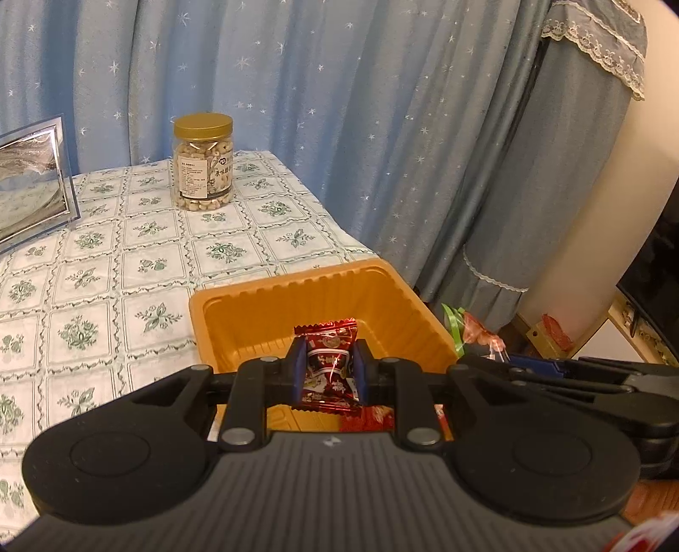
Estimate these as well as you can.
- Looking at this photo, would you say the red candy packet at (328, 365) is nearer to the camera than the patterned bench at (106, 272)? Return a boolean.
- true
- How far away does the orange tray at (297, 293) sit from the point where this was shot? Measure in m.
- around 0.311 m
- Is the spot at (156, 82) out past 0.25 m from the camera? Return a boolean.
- true
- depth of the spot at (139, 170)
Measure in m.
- around 0.557 m
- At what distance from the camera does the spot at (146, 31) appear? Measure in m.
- around 0.413 m
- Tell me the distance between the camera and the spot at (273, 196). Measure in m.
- around 0.541 m
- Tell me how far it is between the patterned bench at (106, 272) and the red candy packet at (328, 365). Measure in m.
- around 0.345 m
